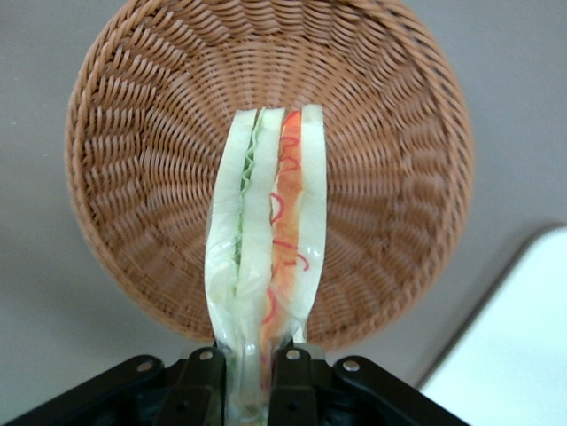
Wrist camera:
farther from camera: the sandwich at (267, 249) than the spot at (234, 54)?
no
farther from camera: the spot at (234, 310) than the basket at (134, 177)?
no
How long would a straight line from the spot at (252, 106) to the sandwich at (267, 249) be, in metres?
~0.160 m
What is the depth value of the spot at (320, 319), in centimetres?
~29.7 cm
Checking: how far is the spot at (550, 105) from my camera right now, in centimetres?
~26.5 cm
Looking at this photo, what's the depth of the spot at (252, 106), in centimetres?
~27.0 cm
